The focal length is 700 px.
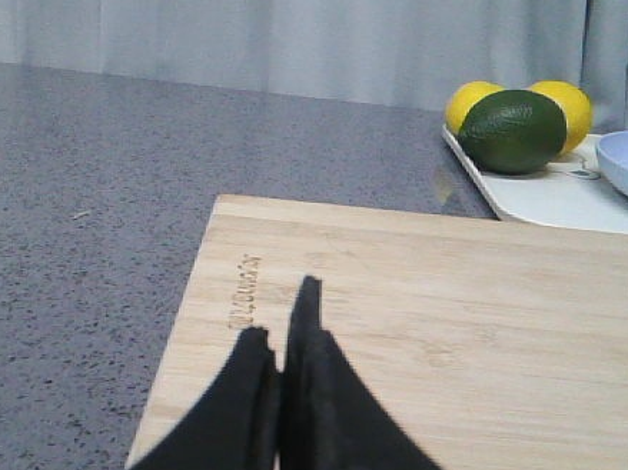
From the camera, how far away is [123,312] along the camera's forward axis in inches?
12.18

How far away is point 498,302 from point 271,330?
108 millimetres

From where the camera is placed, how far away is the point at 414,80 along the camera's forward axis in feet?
2.532

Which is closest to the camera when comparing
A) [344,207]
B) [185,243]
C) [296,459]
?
[296,459]

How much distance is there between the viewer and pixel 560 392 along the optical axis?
264 millimetres

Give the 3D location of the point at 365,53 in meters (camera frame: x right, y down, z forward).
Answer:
(0.056, -0.197, 0.759)

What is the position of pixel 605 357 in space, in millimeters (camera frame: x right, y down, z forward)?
(118, 50, 291)

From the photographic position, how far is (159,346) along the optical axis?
28.8cm

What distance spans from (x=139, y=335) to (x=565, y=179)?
1.313 ft

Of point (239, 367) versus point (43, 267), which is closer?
point (239, 367)

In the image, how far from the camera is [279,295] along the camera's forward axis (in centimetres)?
30.6

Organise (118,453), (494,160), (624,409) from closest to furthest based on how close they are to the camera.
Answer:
1. (118,453)
2. (624,409)
3. (494,160)

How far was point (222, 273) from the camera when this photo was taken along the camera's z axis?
0.318 metres

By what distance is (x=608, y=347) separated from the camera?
0.299 metres

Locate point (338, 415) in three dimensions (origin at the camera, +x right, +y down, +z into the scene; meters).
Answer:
(0.003, 0.023, 0.089)

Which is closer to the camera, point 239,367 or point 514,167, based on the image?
point 239,367

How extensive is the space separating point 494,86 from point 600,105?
0.227 metres

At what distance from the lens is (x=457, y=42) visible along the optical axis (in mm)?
754

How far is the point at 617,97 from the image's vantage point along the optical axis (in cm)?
77.7

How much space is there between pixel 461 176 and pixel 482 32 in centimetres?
26.5

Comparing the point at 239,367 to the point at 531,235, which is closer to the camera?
the point at 239,367

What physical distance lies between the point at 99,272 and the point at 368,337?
0.142 meters

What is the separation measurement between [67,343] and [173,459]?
0.734ft
